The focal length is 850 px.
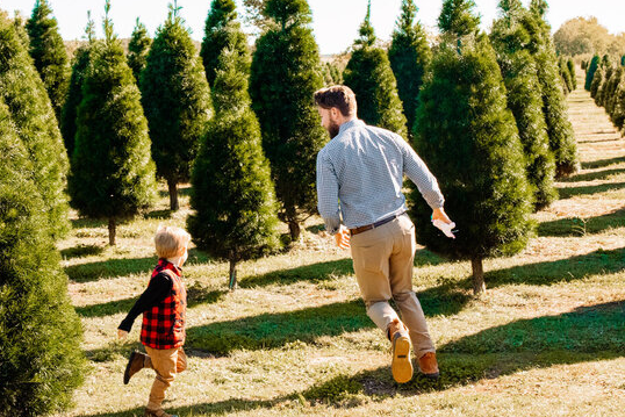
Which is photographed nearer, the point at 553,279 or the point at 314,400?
the point at 314,400

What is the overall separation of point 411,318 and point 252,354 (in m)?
3.33

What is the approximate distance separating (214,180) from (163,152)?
28.8 ft

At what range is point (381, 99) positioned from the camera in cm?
2328

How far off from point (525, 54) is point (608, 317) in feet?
30.5

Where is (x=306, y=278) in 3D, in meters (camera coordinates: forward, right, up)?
(15.81, -0.14, -1.30)

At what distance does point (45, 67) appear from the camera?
28.6 metres

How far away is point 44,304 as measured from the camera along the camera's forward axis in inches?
269

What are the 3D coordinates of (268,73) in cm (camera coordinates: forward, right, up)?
(1889, -99, 298)

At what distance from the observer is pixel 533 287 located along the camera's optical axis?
1459 cm

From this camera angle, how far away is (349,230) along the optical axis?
8.13 m

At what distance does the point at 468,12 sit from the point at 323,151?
8220mm

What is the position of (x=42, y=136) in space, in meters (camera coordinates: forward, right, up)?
(14.89, -4.85, 1.30)

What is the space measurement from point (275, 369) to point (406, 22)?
22513mm

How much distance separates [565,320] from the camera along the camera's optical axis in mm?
12406

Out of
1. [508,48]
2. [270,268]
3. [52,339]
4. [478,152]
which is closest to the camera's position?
[52,339]

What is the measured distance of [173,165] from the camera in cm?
2298

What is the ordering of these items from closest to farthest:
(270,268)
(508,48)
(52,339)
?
(52,339) → (270,268) → (508,48)

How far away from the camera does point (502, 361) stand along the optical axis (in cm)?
1050

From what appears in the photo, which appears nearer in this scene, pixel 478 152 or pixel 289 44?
pixel 478 152

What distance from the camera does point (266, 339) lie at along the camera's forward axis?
11.7 m

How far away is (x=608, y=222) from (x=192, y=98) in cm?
1084

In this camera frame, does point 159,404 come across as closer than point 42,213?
No
